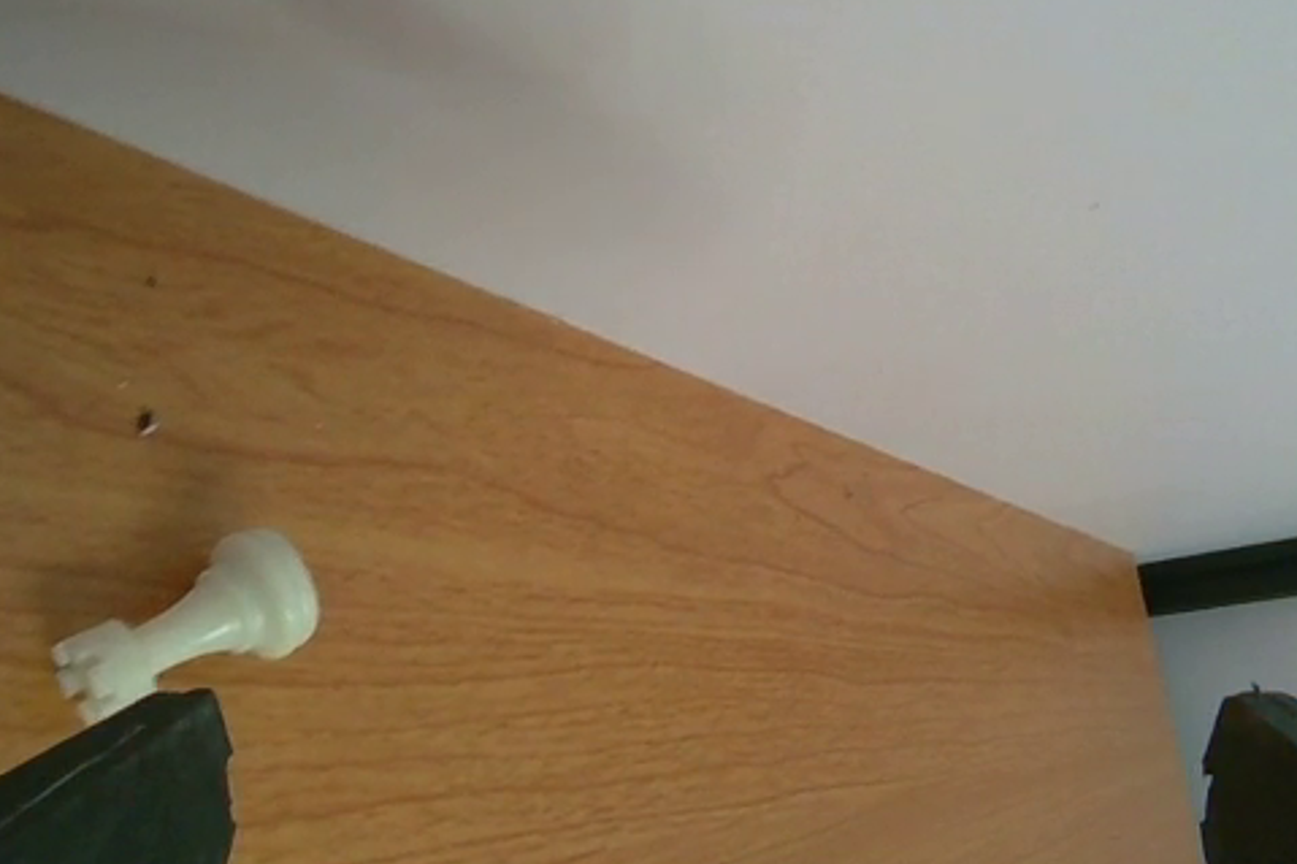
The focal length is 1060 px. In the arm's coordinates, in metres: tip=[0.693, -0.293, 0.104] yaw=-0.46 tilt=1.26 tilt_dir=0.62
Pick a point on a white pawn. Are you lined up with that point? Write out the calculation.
White pawn: pixel (253, 597)
Going straight down, the gripper lands at: (190, 836)
Gap right in the picture ≈ -0.008 m (as if seen from straight overhead; perspective puts the point's pixel right of the landing spot)
Gap up in the picture ≈ 0.027 m
Picture right, in the arm's axes = (cos(yaw), sin(yaw)) = (cos(-0.46), sin(-0.46)) = (0.896, -0.444)
Picture up, in the arm's axes = (-sin(yaw), cos(yaw)) = (0.444, 0.896)
Move = gap right × picture right + gap up × picture up = -0.008 × (0.896, -0.444) + 0.027 × (0.444, 0.896) = (0.005, 0.028) m
New position = tip + move = (0.693, -0.293) + (0.005, 0.028) = (0.698, -0.265) m
Distance to move = √(0.005² + 0.028²) = 0.028 m
Lined up (within 0.02 m)? 0.028 ≥ 0.02, so no
